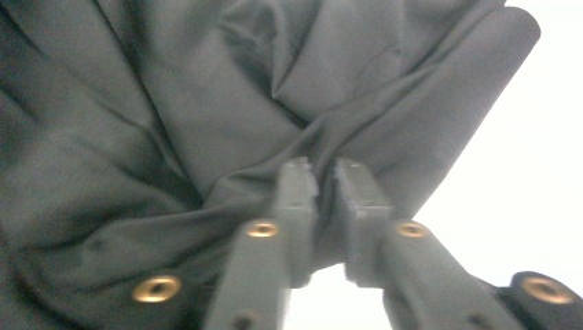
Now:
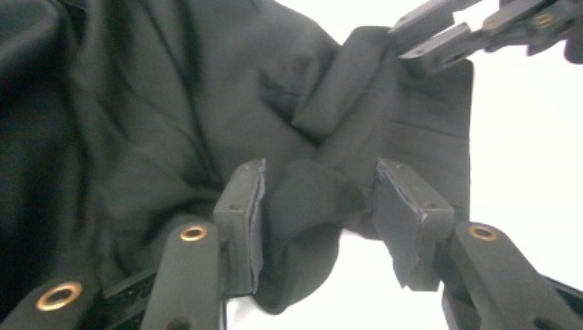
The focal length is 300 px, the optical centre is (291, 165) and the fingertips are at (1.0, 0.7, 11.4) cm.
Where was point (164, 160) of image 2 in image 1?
[94, 149]
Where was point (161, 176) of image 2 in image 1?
[88, 170]
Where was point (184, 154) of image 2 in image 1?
[125, 142]
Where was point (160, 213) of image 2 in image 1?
[86, 219]
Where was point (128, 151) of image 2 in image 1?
[37, 137]
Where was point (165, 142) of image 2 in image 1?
[95, 125]
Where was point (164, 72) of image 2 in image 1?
[86, 27]
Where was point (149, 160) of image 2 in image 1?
[70, 148]
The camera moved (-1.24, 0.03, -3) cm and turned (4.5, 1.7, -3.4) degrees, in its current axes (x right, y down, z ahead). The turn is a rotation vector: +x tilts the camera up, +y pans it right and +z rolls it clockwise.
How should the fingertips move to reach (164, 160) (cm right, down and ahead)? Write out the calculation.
Match in image 1: (94, 149)
Lens distortion: small
Corrected for the turn = (94, 149) rotated by (-4.5, -1.7, 3.4) degrees = (82, 160)
Disparity in x = 82 - 164 = -82 px
Pixels from centre = 82 - 291 = -209 px
Depth = (focal length * move right - pixels from centre * move ahead) / disparity = (300 * (-1.24) - (-209) * (-3)) / (-82) = (-372 - 627) / (-82) = -999 / (-82) = 12.2 cm
Right of the camera = (x - centre x) * depth / focal length = (164 - 291) * 12.2 / 300 = -5.2 cm
Down from the camera = (y - centre y) * depth / focal length = (160 - 165) * 12.2 / 300 = -0.2 cm
Offset = (right, down, depth) - fingertips = (-5.2, -0.2, 12.2) - (1.0, 0.7, 11.4) = (-6.2, -0.9, 0.8) cm
Between the fingers? no
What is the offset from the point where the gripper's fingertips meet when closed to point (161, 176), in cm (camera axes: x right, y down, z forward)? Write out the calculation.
Match in image 1: (88, 170)
Lens distortion: small
Corrected for the turn = (88, 170) rotated by (-4.5, -1.7, 3.4) degrees = (74, 181)
Disparity in x = 74 - 161 = -87 px
Pixels from centre = 74 - 291 = -217 px
Depth = (focal length * move right - pixels from centre * move ahead) / disparity = (300 * (-1.24) - (-217) * (-3)) / (-87) = (-372 - 651) / (-87) = -1023 / (-87) = 11.8 cm
Right of the camera = (x - centre x) * depth / focal length = (161 - 291) * 11.8 / 300 = -5.1 cm
Down from the camera = (y - centre y) * depth / focal length = (176 - 165) * 11.8 / 300 = 0.4 cm
Offset = (right, down, depth) - fingertips = (-5.1, 0.4, 11.8) - (1.0, 0.7, 11.4) = (-6.1, -0.3, 0.4) cm
Between the fingers? no
